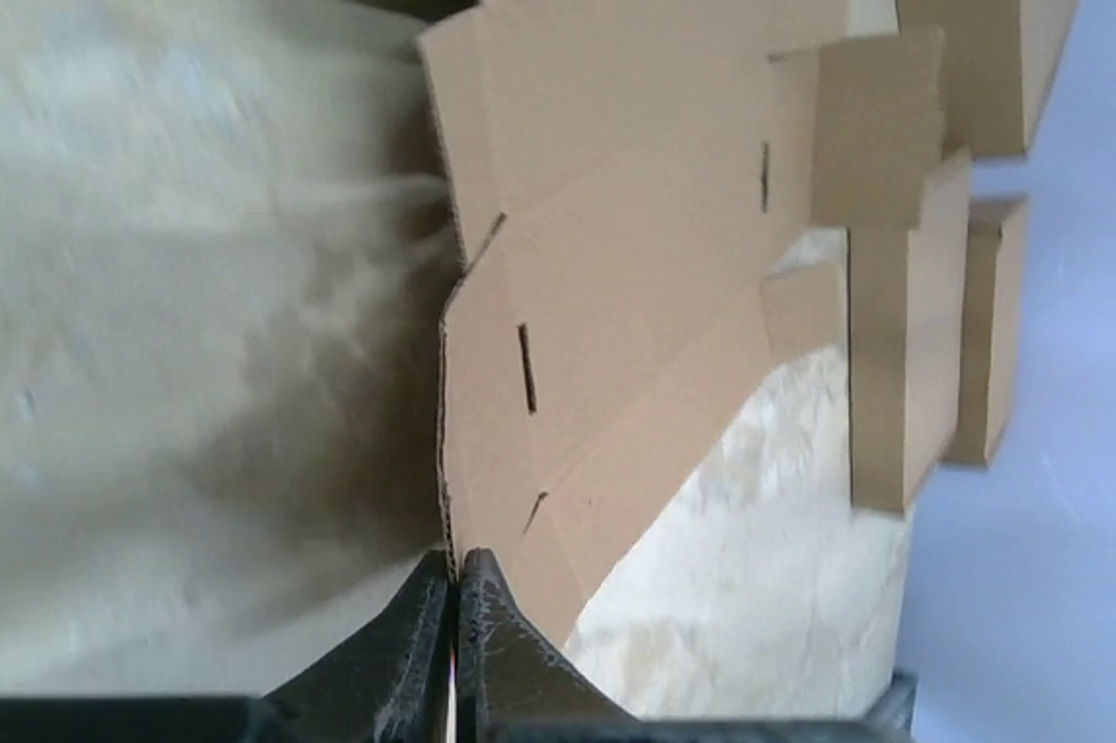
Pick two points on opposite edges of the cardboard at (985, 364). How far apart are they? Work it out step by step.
True span: about 19.5 cm
Endpoints: (976, 465), (1002, 199)
Apparent span = sqrt((1002 - 976)^2 + (465 - 199)^2) = 267 px
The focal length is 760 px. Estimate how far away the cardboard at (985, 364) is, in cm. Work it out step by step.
Depth = focal length * true span / apparent span = 760 * 19.5 / 267 = 55.5 cm
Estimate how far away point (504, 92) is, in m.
0.192
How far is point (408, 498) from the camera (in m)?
0.210
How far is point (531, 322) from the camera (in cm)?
22.0
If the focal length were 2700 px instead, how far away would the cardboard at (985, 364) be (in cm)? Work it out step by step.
Depth = focal length * true span / apparent span = 2700 * 19.5 / 267 = 197.2 cm
